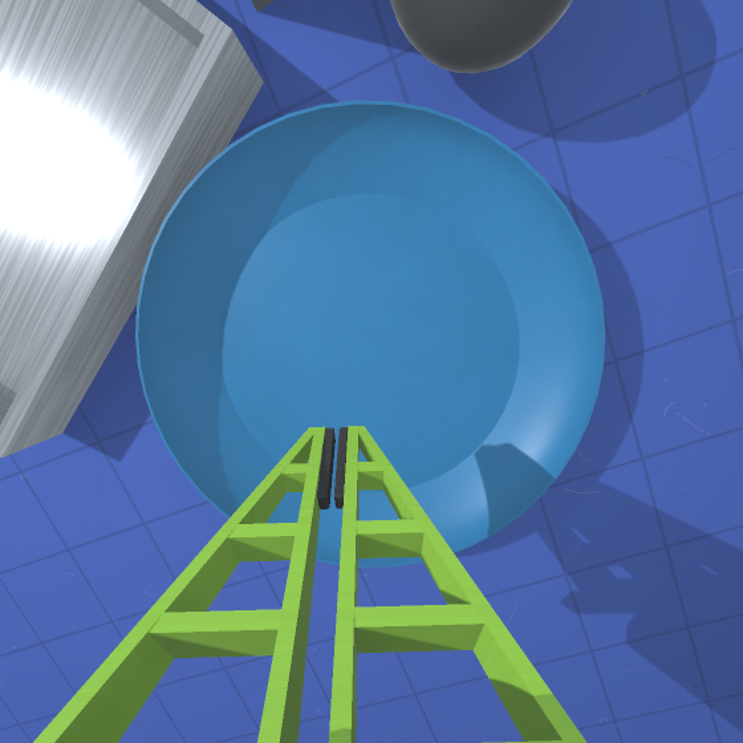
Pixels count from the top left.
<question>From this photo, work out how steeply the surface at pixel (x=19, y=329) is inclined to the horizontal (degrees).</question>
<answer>0</answer>
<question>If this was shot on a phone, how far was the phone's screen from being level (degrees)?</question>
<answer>12</answer>
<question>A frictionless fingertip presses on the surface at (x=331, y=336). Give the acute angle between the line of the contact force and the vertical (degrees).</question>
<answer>0</answer>
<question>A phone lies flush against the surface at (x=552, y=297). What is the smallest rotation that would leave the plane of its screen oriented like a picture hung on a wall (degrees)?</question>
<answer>52</answer>
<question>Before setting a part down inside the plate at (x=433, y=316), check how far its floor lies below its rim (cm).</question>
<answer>2.0</answer>
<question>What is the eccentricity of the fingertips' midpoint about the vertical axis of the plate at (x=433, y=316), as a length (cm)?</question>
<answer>1.5</answer>
